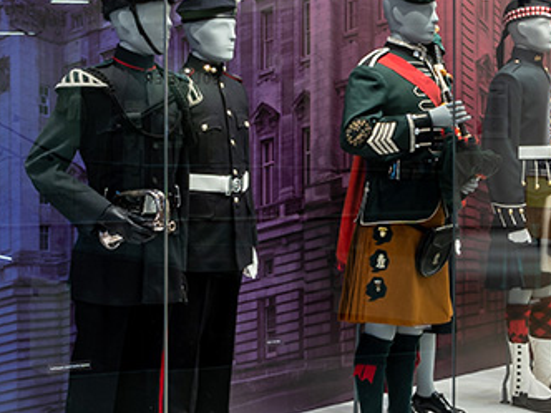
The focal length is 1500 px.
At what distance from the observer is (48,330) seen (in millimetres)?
3676

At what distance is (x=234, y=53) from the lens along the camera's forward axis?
4.18m

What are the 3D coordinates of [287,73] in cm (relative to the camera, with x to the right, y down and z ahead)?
(3, -38, 442)

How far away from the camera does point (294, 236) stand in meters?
4.53

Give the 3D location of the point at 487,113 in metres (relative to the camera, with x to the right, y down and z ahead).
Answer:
(0.69, -0.30, 5.16)

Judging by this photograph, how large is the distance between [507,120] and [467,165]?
1.51 ft

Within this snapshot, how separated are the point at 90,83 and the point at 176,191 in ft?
1.32

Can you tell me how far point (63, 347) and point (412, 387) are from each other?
1.44 meters

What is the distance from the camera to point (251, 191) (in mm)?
4328

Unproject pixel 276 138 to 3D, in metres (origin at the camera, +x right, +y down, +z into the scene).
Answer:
(0.00, -0.20, 4.39)

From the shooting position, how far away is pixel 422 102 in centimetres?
474

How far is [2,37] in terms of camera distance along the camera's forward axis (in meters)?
3.55

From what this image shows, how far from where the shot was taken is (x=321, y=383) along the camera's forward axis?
463cm

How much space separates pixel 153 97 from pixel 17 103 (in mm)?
421

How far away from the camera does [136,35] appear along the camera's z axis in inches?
151

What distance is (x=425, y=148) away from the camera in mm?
4757
